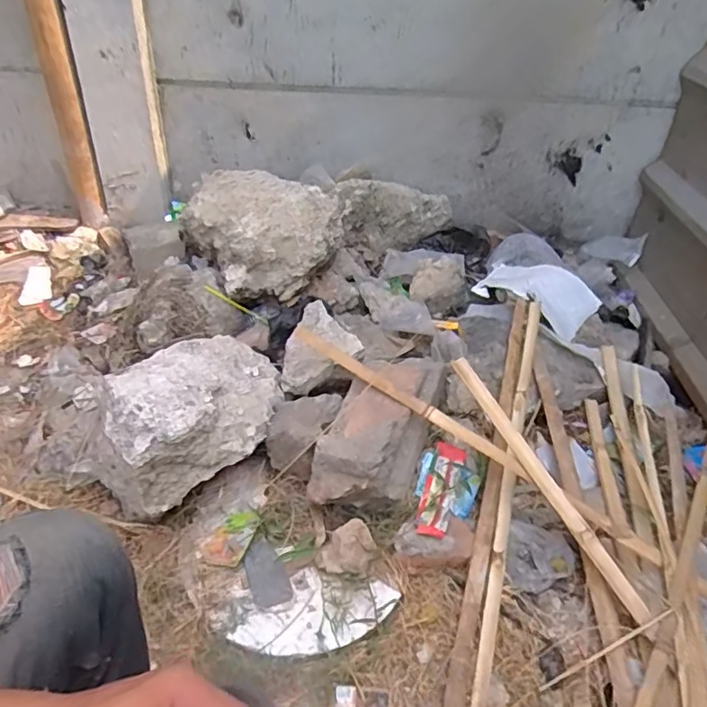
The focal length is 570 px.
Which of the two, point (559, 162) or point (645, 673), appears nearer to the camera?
point (645, 673)

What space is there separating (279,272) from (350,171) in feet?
1.491

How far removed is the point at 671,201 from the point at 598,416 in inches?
24.19

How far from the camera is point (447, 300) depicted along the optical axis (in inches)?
53.54

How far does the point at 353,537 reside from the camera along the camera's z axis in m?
0.915

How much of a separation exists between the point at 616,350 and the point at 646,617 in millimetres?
590

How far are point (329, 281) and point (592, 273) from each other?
2.359ft

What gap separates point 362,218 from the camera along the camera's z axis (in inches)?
59.79

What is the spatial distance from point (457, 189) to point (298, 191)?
0.517 meters

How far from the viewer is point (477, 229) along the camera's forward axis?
5.060 feet

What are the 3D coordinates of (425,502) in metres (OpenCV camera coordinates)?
(0.122, 0.256, 0.990)

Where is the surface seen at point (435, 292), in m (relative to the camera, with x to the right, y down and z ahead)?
(0.193, -0.144, 1.348)

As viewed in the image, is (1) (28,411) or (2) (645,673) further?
(1) (28,411)

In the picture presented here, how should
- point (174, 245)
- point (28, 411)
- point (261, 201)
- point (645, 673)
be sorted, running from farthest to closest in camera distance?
point (174, 245) → point (261, 201) → point (28, 411) → point (645, 673)

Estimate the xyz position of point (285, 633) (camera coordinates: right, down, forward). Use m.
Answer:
(-0.101, 0.412, 0.839)

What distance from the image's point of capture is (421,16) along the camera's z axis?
1330 mm

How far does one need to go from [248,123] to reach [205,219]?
35.3cm

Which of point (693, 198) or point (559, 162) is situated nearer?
point (693, 198)

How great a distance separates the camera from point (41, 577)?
1.246 ft

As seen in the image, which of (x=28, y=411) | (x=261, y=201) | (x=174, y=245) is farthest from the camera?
(x=174, y=245)

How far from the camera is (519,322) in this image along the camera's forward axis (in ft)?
4.162

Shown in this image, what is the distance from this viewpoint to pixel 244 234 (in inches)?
47.72

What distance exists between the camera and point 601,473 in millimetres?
1062
